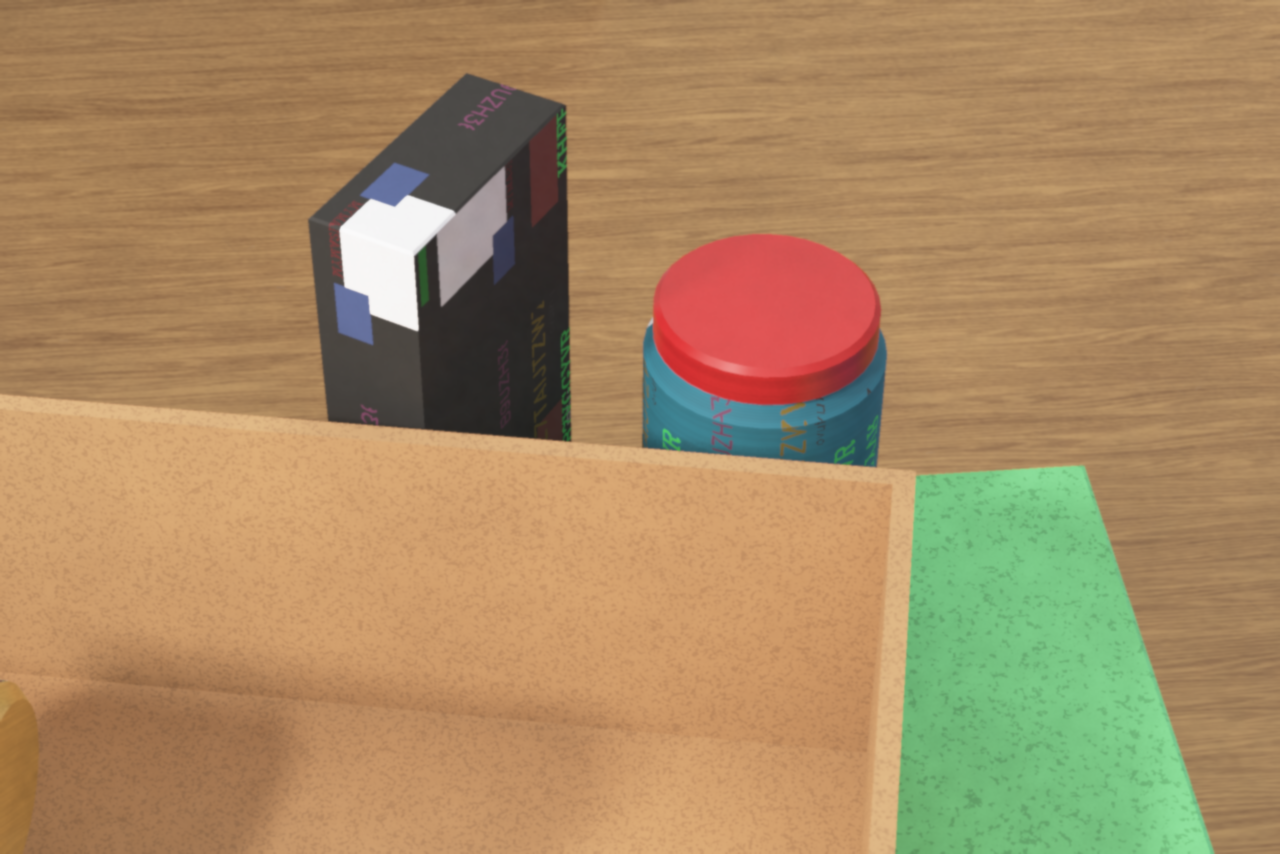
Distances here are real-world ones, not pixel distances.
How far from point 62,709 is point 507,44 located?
58.87 inches

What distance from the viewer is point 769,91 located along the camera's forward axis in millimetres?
2204

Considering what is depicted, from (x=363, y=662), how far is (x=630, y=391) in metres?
1.094

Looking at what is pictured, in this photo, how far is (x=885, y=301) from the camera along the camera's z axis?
1.985 m

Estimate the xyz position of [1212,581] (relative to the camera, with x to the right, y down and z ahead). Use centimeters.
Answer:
(39.5, 10.7, 175.4)

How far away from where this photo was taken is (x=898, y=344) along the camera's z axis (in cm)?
194.6

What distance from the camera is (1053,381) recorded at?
191.4cm

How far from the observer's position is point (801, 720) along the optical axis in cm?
80.9

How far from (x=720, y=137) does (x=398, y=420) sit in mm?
1413

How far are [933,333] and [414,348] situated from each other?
49.16 inches

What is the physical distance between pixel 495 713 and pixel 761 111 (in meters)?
1.413

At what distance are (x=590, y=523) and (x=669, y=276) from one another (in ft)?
0.300

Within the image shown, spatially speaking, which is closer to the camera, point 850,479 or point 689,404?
point 850,479

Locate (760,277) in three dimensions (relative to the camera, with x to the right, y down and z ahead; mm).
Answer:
(38, -47, 807)

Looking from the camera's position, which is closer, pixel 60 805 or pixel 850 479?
pixel 850 479

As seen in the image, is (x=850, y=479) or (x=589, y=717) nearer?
(x=850, y=479)

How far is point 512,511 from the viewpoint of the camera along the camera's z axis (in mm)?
764

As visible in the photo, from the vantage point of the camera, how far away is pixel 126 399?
1892 mm

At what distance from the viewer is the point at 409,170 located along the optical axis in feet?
2.459

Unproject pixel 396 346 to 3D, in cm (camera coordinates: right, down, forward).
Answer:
(-7.2, -2.4, 74.6)

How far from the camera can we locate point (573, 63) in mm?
2235
